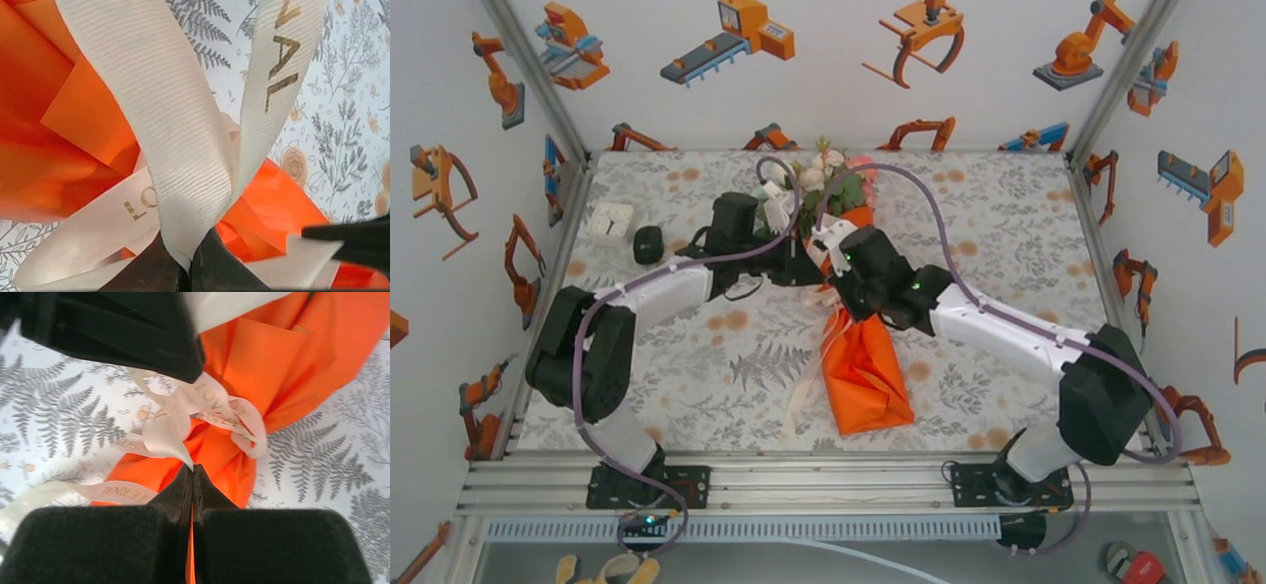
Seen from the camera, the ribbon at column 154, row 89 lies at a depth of 10.1 cm.
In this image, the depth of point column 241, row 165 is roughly 10.6 cm.
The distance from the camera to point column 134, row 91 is 10.0 cm.
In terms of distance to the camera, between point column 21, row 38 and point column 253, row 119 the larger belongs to point column 21, row 38.
